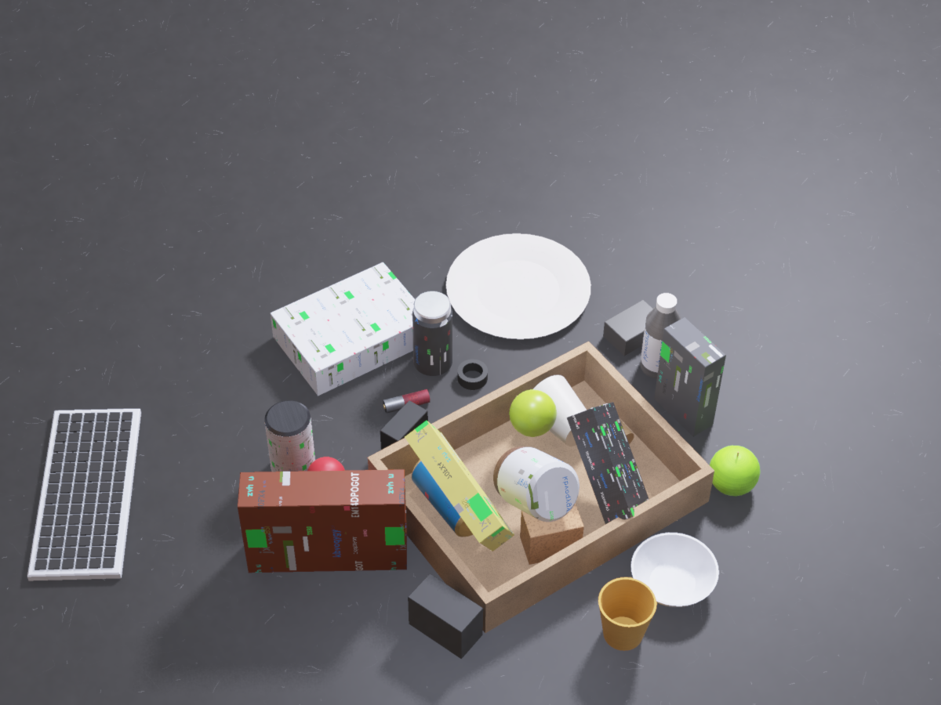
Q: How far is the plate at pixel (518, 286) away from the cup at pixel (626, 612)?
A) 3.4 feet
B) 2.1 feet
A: B)
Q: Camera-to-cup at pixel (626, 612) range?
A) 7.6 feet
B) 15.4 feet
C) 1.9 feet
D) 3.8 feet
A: A)
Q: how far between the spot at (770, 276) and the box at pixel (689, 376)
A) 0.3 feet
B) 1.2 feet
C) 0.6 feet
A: B)
